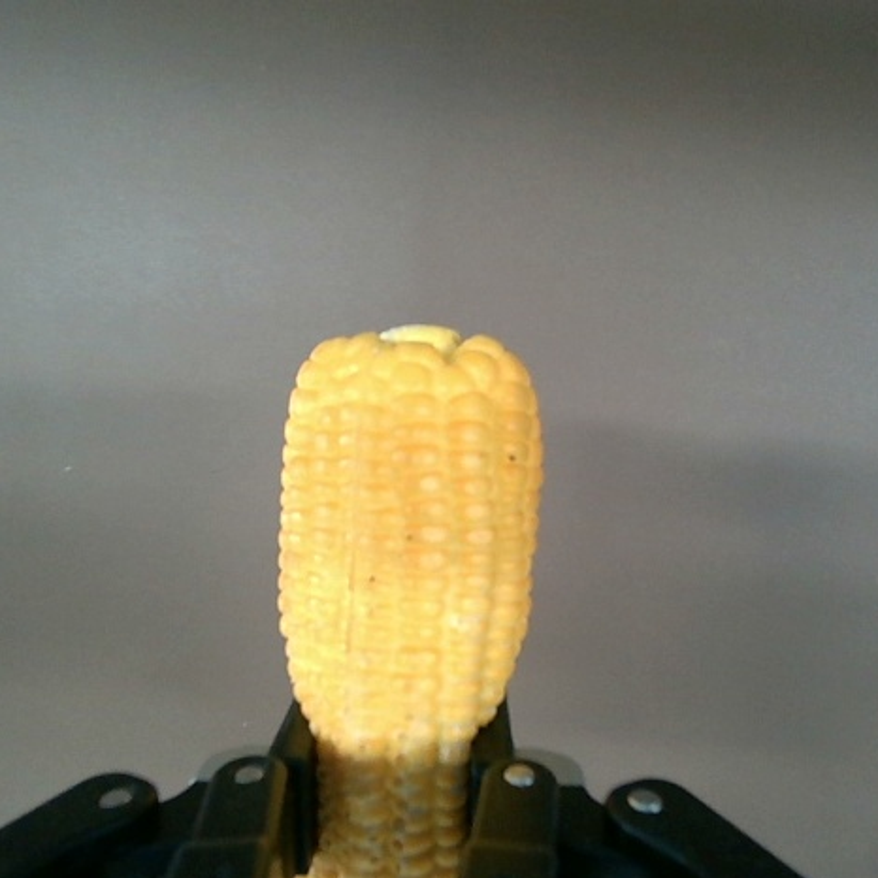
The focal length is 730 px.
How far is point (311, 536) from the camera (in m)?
0.127
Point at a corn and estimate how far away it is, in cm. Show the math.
Pixel: (415, 438)
Edges: (282, 612), (527, 619)
Size in the image = √((527 - 282)² + (619 - 612)²) = 245 px
Real size ≈ 4.4 cm
Depth = focal length × real size / size in the image = 730 × 4.4 / 245 = 13.1 cm
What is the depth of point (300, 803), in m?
0.125
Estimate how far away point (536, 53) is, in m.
0.357
